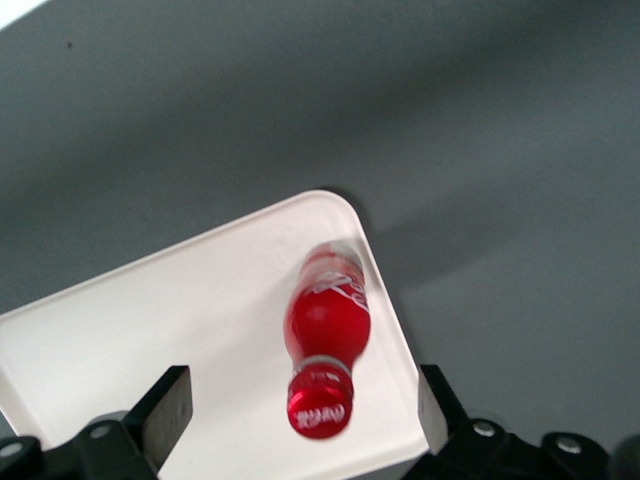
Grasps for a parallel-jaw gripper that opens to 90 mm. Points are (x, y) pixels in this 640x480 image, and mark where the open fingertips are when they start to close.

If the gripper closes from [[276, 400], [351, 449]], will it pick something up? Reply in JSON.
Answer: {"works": false, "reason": "slips"}

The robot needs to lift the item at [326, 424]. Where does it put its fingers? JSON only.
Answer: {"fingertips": [[264, 342], [385, 379]]}

